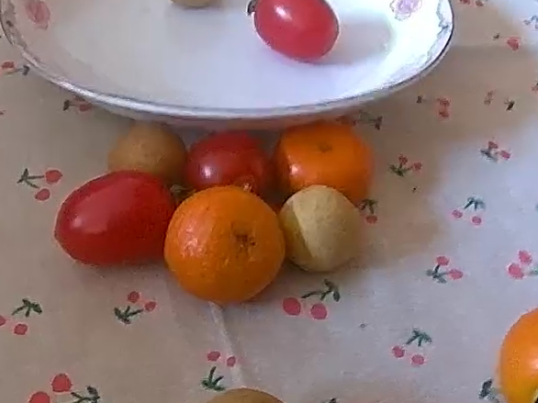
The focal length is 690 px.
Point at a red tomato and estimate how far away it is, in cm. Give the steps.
Location: (116, 217)
Edges: (114, 172), (114, 263)
Size in pixels = 263 − 172 = 91 px
Real size ≈ 2.8 cm
Distance = focal length × real size ÷ size in pixels = 690 × 2.8 ÷ 91 = 21.2 cm
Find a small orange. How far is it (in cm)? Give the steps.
Location: (222, 241)
Edges: (164, 244), (284, 244)
Size in pixels = 284 − 164 = 120 px
Real size ≈ 3.4 cm
Distance = focal length × real size ÷ size in pixels = 690 × 3.4 ÷ 120 = 19.6 cm
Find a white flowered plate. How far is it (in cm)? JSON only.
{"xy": [90, 17], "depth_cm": 27.7}
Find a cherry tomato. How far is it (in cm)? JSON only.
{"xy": [289, 13], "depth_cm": 25.5}
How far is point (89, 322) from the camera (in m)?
0.20
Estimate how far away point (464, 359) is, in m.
0.20
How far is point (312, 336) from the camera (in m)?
0.20
